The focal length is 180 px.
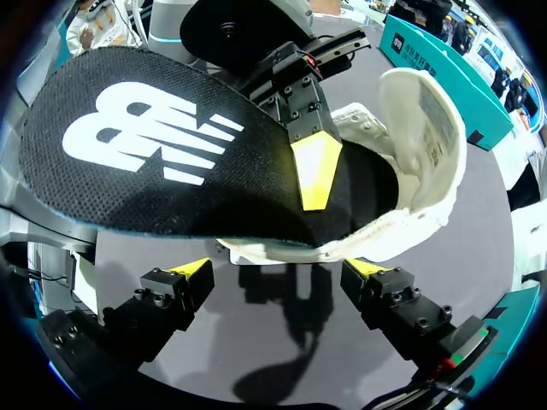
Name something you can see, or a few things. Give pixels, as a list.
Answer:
- shoe (420, 161)

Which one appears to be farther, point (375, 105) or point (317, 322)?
point (375, 105)

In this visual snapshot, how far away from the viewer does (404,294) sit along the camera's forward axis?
59 millimetres

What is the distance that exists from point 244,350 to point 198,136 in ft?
0.696

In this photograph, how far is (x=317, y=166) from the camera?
0.086 meters

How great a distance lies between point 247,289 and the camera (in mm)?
172

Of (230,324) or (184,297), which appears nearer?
(184,297)

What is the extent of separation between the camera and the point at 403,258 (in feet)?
0.558

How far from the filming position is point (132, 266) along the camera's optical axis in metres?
0.180

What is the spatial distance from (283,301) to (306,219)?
0.387ft

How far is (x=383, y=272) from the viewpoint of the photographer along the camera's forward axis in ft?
0.248

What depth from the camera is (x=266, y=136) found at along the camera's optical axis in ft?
0.257

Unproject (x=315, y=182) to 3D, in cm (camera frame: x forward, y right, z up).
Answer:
(8.7, 1.9, 0.7)

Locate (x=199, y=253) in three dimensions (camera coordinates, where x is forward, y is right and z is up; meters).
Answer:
(0.187, -0.089, -0.065)

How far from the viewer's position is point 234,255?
0.178 m

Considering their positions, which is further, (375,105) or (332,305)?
(375,105)

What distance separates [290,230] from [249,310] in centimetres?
13.5

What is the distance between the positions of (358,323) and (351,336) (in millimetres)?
18
